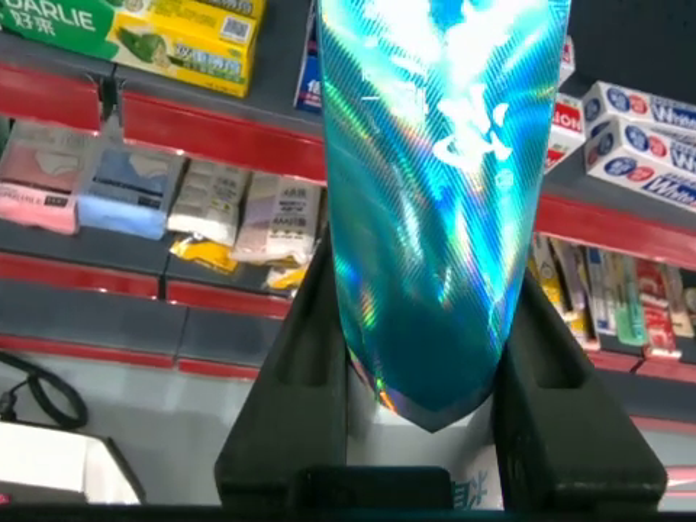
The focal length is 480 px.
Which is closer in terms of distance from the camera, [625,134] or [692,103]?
[625,134]

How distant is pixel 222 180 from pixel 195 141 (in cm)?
40.2

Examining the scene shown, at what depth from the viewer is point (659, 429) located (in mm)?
1407

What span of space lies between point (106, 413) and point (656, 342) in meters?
1.18

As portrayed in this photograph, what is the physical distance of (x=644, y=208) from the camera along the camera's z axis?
44.5 cm

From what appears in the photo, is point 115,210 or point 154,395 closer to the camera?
point 115,210

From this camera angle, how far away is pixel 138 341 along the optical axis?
1045 millimetres

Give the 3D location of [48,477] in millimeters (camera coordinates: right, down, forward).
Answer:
(-522, 378, 843)

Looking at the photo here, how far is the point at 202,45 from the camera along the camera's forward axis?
0.33 m

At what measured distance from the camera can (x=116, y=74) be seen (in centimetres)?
34.6

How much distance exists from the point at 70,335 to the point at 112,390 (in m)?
0.17

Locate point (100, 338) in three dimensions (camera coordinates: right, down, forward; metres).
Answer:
(-0.530, 0.167, 1.029)

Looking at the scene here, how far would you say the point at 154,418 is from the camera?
1.11 meters

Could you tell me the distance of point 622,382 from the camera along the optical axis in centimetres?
128.9

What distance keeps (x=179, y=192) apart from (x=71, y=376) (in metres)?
0.63

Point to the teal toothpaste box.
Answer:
(440, 203)

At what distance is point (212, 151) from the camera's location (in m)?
0.38

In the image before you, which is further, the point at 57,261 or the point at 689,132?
the point at 57,261
